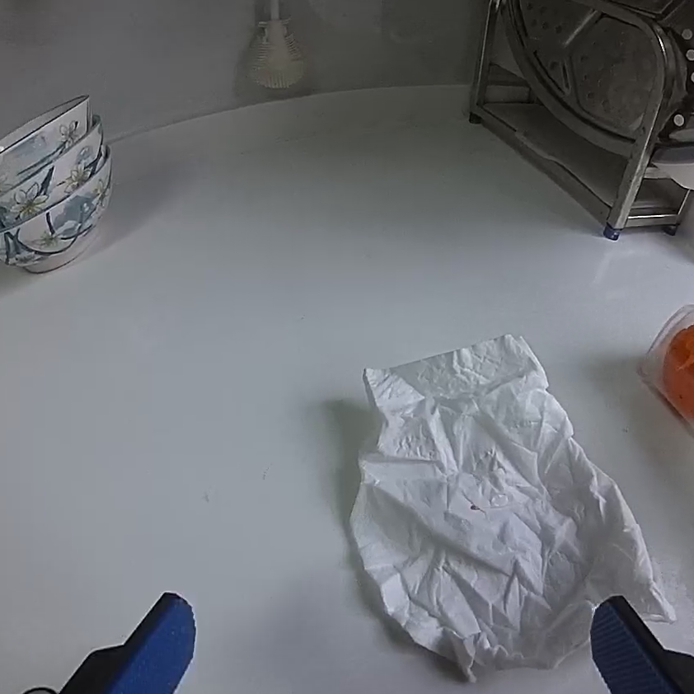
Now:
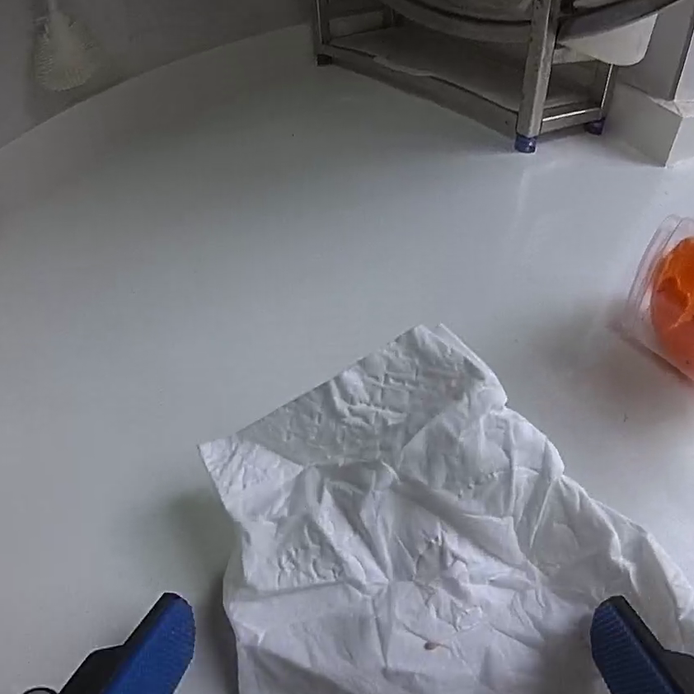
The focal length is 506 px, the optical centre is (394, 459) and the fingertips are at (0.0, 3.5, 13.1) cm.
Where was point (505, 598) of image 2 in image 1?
[523, 498]
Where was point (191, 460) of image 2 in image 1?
[350, 378]
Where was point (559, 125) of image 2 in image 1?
[641, 223]
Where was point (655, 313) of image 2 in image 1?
[665, 364]
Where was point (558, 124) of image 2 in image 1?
[641, 222]
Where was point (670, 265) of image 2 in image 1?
[682, 336]
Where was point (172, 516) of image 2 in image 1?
[327, 411]
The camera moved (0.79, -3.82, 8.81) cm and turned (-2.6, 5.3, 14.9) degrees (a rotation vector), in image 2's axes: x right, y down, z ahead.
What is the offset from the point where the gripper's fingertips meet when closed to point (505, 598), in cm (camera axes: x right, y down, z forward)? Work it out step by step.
In image 1: (523, 498)
Lens distortion: small
Corrected for the turn = (523, 498) rotated by (2.6, -5.3, -14.9) degrees = (477, 447)
Disparity in y = 447 − 598 = -151 px
Pixels from centre = 447 − 459 = -12 px
Depth = (focal length × move down − pixels from centre × move ahead) ÷ disparity = (506 × (-3.82) − (-12) × 8.81) ÷ (-151) = (-1932.92 − (-105.72)) ÷ (-151) = -1827.2 ÷ (-151) = 12.1 cm
Right of the camera ≈ 2.8 cm
Down from the camera ≈ 3.5 cm
From the fingertips = (right, down, depth) − fingertips = (2.8, 3.5, 12.1) − (0.0, 3.5, 13.1) = (2.8, 0.0, -1.0) cm
Between the fingers? maybe
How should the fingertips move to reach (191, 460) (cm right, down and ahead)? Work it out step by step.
In image 1: (350, 378)
Lens distortion: too large to triangulate
Depth by eye ≈ 14.8 cm
Right of the camera ≈ -6.3 cm
Down from the camera ≈ 0.0 cm
From the fingertips = (right, down, depth) − fingertips = (-6.3, 0.0, 14.8) − (0.0, 3.5, 13.1) = (-6.3, -3.5, 1.7) cm
Between the fingers? no
